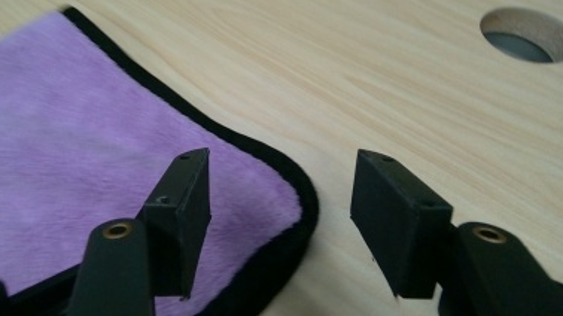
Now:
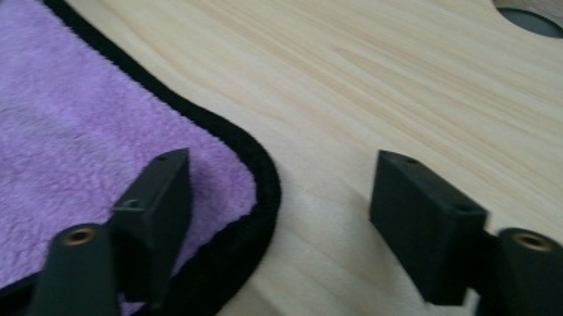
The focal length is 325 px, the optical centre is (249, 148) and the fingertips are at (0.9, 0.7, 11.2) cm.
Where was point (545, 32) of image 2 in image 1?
[529, 54]
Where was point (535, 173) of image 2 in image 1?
[520, 182]
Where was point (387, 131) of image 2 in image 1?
[396, 150]
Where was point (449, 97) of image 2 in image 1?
[446, 119]
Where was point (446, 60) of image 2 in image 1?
[443, 85]
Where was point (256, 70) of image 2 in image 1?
[282, 99]
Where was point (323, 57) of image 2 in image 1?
[338, 86]
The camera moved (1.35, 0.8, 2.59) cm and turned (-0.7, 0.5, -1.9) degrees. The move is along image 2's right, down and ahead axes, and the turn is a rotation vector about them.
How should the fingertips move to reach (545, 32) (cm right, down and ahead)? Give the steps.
Same point in image 1: (529, 54)
Lens distortion: small
With the camera's turn undone = (529, 54) rotated by (0.7, -0.5, 1.9) degrees = (528, 60)
Shift in y = 60 - 32 = 28 px
Pixels from centre = 60 - 148 = -88 px
Depth = (focal length · move down - pixels from centre · move ahead) / shift = (325 · 0.8 - (-88) · 2.59) / 28 = (260 - (-227.92)) / 28 = 487.92 / 28 = 17.4 cm
Right of the camera ≈ 16.0 cm
Down from the camera ≈ -6.3 cm
From the fingertips = (right, down, depth) - fingertips = (16.0, -6.3, 17.4) - (0.9, 0.7, 11.2) = (15.1, -7.0, 6.2) cm
Between the fingers? no
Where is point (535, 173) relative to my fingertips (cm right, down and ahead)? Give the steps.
Same point in image 1: (520, 182)
Lens distortion: small
With the camera's turn undone = (520, 182) rotated by (0.7, -0.5, 1.9) degrees = (514, 187)
Shift in x = 514 - 535 = -21 px
Pixels from centre = 514 - 249 = 265 px
Depth = (focal length · move right - pixels from centre · move ahead) / shift = (325 · 1.35 - 265 · 2.59) / (-21) = (438.75 - 686.35) / (-21) = -247.6 / (-21) = 11.8 cm
Right of the camera = (x - centre x) · depth / focal length = (535 - 249) · 11.8 / 325 = 10.4 cm
Down from the camera = (y - centre y) · depth / focal length = (173 - 148) · 11.8 / 325 = 0.9 cm
From the fingertips = (right, down, depth) - fingertips = (10.4, 0.9, 11.8) - (0.9, 0.7, 11.2) = (9.5, 0.2, 0.6) cm
Between the fingers? no
